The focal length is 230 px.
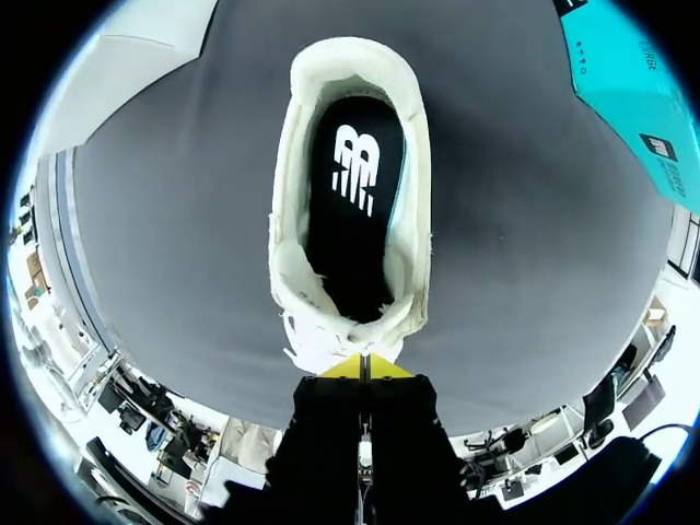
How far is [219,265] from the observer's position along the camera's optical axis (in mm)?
215

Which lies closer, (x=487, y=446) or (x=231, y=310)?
(x=231, y=310)

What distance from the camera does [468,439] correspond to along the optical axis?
223.5 cm

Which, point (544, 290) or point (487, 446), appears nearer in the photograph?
point (544, 290)

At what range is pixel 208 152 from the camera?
6.25 inches

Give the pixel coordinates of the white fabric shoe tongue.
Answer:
(328,335)

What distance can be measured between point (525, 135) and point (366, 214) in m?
0.170

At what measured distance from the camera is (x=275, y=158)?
0.545ft

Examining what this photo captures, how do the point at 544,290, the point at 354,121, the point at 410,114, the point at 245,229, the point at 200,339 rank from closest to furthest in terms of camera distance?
the point at 410,114 < the point at 354,121 < the point at 245,229 < the point at 544,290 < the point at 200,339

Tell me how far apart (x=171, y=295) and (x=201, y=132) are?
0.228 metres

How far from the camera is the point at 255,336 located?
0.262 m

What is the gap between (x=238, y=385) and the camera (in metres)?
0.327

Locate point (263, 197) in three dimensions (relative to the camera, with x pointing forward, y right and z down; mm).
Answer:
(182, -92, -64)

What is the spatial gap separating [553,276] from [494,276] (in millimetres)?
97

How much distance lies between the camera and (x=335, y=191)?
0.483 ft

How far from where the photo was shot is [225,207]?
7.30 inches

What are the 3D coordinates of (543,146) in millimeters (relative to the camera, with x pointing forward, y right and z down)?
(148, 170, -119)

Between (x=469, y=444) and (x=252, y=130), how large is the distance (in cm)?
374.9
